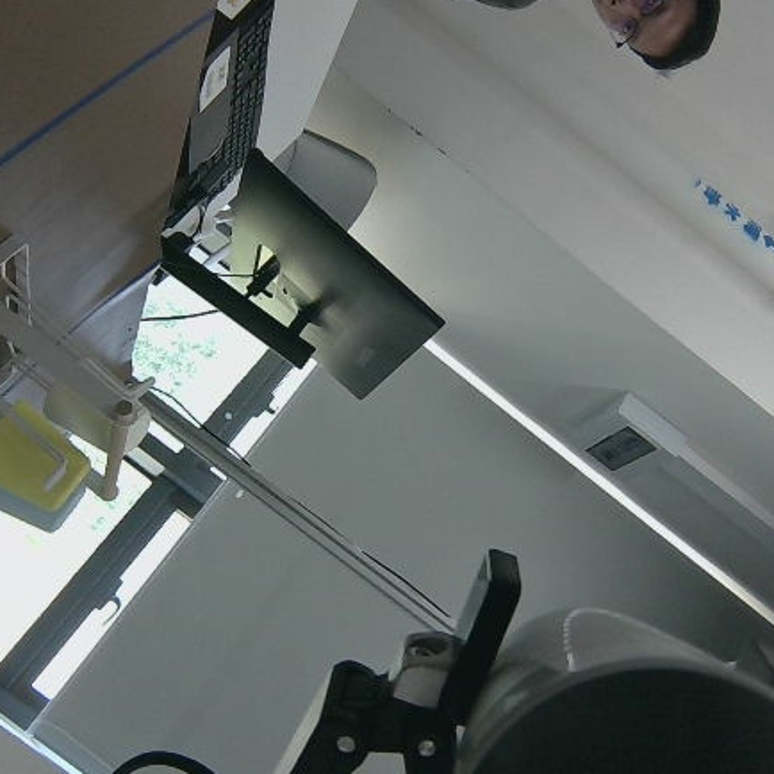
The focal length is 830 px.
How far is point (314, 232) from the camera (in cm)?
104.2
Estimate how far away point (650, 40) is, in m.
1.622
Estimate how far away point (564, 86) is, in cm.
240.9
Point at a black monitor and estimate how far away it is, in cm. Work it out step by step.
Position in the image: (307, 291)
Edges: (232, 229), (389, 373)
Apparent size = √((389 - 232)² + (373 - 229)²) = 213 px
True size ≈ 31.3 cm
Depth = focal length · true size / apparent size = 830 · 31.3 / 213 = 122.0 cm
